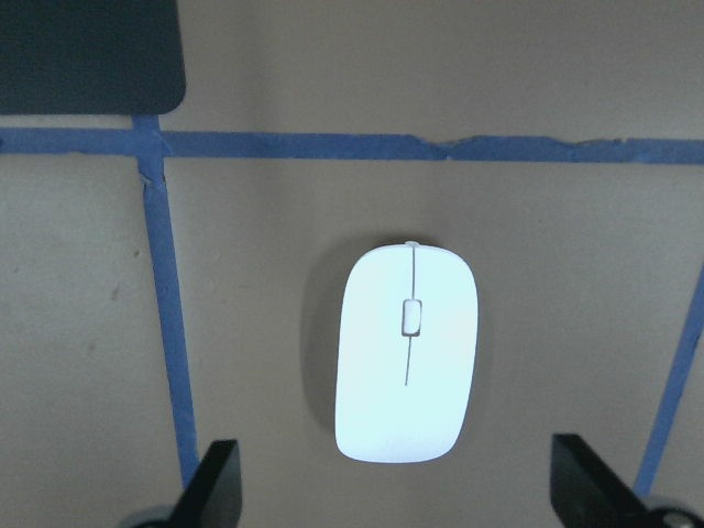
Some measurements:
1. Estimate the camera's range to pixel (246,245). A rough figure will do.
8 in
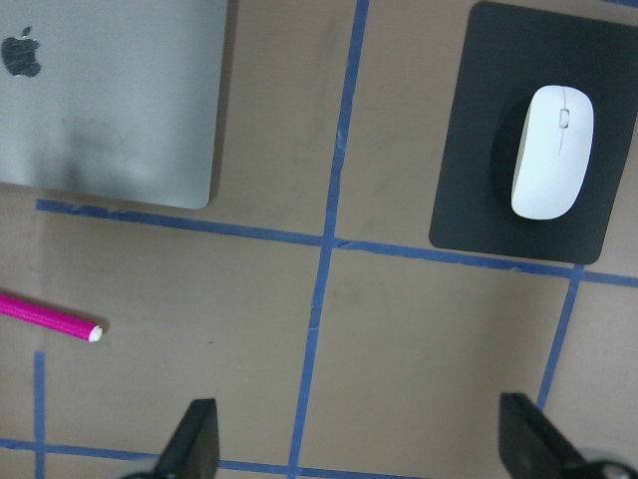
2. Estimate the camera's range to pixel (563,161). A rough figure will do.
15 in
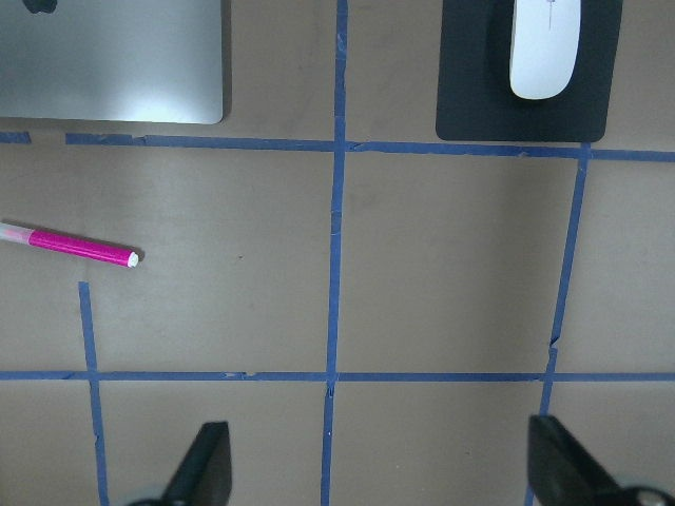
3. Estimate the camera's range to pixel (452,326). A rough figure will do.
20 in
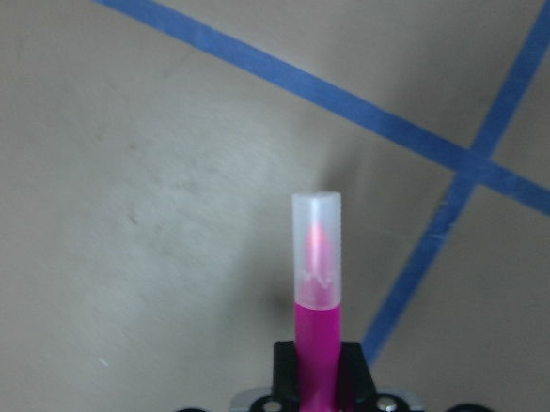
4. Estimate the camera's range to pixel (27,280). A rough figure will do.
8 in
